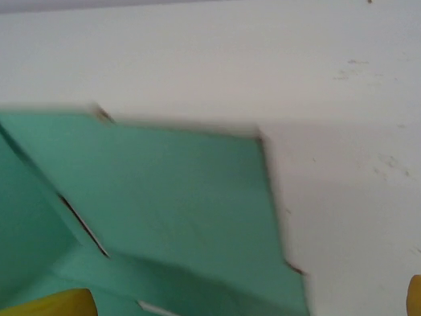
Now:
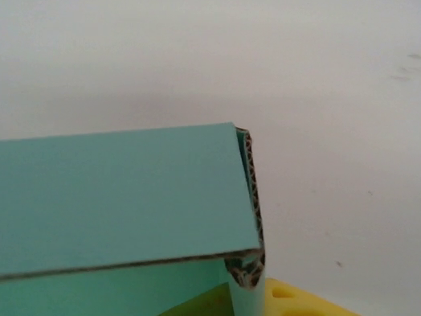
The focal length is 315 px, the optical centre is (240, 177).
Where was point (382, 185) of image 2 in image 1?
[327, 150]
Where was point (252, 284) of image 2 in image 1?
on the gripper
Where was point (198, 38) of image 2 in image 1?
[188, 65]
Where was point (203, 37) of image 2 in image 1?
[192, 64]
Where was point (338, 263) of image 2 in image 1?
[291, 207]
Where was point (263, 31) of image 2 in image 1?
[237, 55]
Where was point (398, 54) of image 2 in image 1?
[342, 58]
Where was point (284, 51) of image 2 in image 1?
[252, 66]
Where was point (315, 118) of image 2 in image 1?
[275, 109]
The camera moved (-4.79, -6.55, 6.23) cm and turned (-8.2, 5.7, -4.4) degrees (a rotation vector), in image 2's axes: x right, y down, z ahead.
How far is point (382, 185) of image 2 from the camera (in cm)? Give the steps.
Same point in image 1: (327, 150)
Lens distortion: small
Without the rotation = (327, 150) rotated by (8.2, -5.7, 4.4) degrees = (299, 110)
Shift in x = 299 − 382 = -83 px
Pixels from centre = 299 − 240 = 59 px
Depth = (focal length × move right − pixels from centre × move ahead) ÷ shift = (315 × (-4.79) − 59 × 6.23) ÷ (-83) = (-1508.85 − 367.57) ÷ (-83) = -1876.42 ÷ (-83) = 22.6 cm
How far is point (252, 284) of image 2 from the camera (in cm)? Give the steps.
Same point in image 1: it moves with the camera, so can't triangulate
Depth ≈ 5.6 cm
